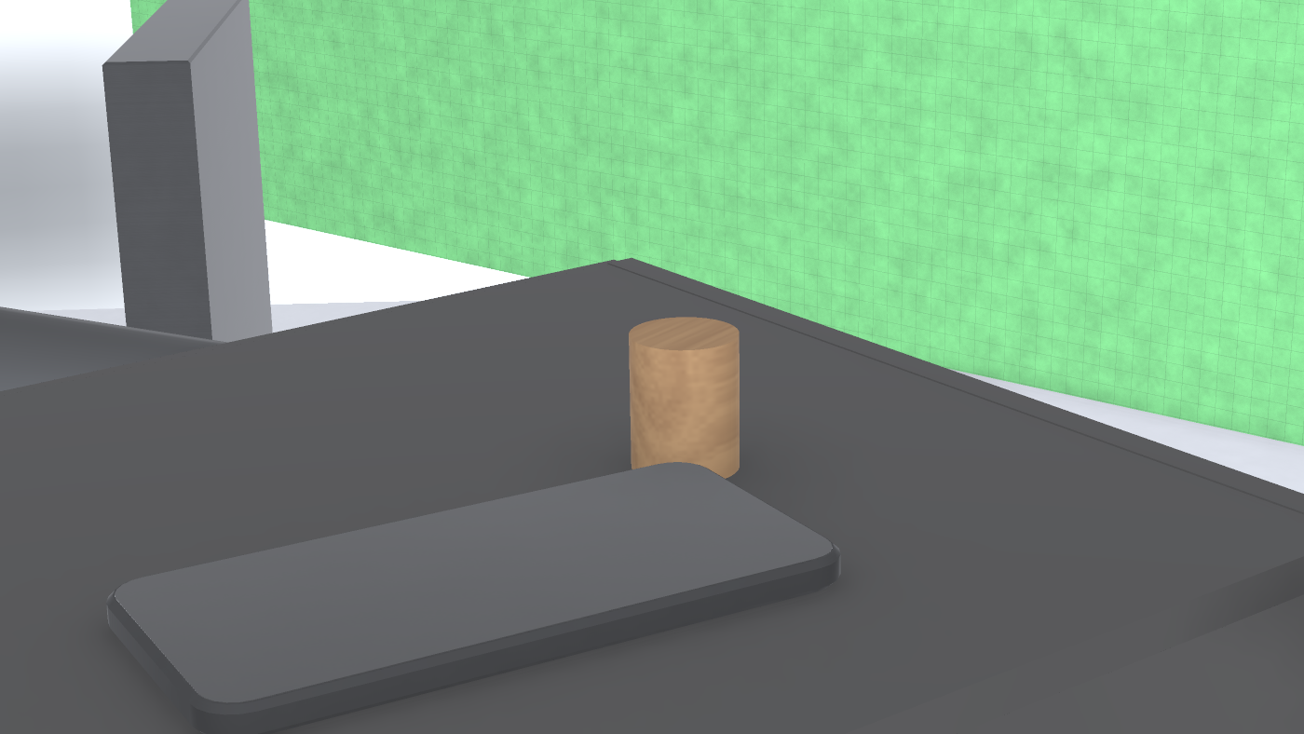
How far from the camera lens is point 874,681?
1.581 feet

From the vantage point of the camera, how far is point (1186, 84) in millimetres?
4421

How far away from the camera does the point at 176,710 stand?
47.4cm

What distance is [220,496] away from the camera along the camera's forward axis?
58.9 cm

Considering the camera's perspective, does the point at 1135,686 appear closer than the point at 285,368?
Yes

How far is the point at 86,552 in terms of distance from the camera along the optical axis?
555mm

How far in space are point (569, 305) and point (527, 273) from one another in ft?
16.220

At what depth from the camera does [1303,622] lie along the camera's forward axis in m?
0.573

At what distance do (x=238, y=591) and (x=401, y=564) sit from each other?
38mm

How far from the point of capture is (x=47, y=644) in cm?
50.6

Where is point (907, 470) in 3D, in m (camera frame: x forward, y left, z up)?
(0.598, -0.067, -0.027)

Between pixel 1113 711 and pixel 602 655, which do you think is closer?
pixel 602 655

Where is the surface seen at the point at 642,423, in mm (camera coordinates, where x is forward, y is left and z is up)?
(591, 3, -15)

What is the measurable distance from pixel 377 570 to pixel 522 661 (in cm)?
5.1

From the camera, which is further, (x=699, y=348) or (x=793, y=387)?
(x=793, y=387)

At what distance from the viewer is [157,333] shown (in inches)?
33.22

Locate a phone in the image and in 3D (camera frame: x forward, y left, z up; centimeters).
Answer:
(460,595), at (50.7, 4.3, -5.1)

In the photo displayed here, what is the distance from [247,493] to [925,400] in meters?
0.194
